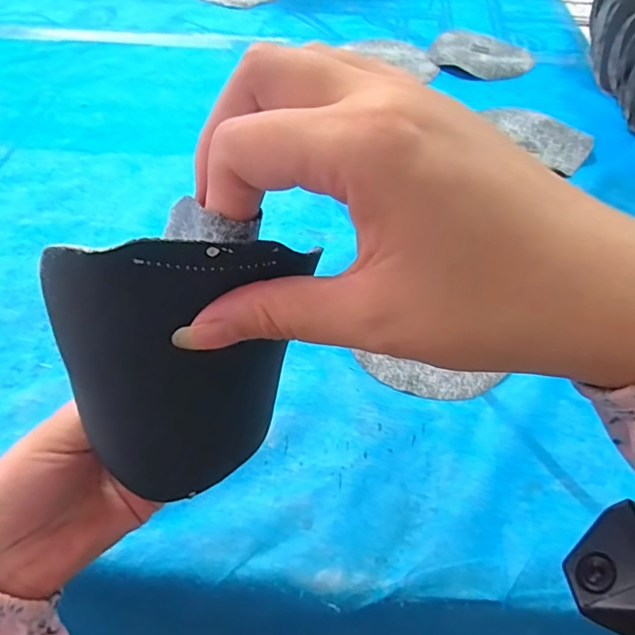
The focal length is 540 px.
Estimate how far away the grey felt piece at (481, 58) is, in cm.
75.3
